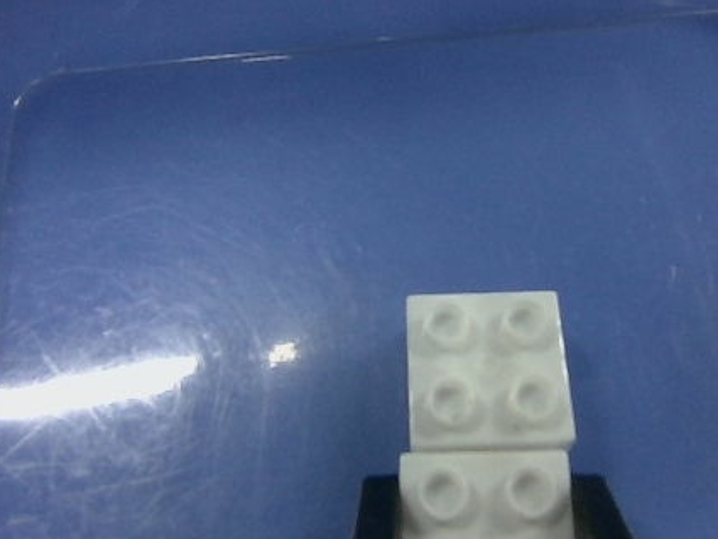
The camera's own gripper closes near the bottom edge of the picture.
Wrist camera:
the blocks located at 487,495 distance from fingertips ... 20 millimeters
